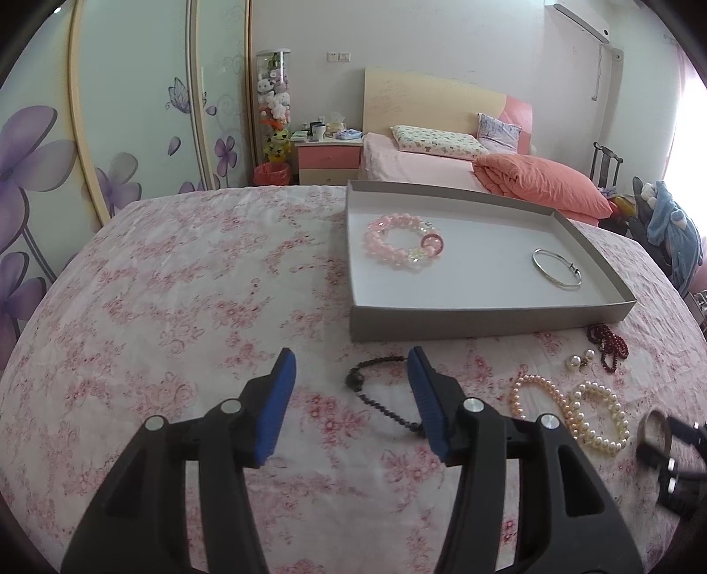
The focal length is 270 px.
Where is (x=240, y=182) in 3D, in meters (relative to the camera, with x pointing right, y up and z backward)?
(-0.818, 0.775, -1.760)

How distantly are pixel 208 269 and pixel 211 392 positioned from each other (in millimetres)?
129

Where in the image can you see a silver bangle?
(557, 268)

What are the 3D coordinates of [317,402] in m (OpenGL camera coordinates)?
(-0.020, -0.068, -0.150)

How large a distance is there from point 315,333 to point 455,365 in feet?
0.329

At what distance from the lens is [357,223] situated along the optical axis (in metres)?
0.293

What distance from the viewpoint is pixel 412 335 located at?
7.07 inches

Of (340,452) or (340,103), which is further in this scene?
(340,103)

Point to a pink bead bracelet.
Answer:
(402,241)

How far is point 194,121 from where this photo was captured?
102.4 centimetres

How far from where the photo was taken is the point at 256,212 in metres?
0.316

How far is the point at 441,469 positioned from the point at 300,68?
7.520 feet

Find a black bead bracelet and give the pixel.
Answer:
[376, 398]

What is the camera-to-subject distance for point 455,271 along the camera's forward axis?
24.4cm

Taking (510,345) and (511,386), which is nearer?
(511,386)

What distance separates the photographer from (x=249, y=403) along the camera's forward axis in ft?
0.259

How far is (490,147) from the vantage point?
165.0 centimetres

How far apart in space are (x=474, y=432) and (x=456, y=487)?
0.278 feet

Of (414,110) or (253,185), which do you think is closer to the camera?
(414,110)

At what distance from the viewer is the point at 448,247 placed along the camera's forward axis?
0.272 meters

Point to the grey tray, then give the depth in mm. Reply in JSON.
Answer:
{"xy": [486, 316], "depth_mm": 167}
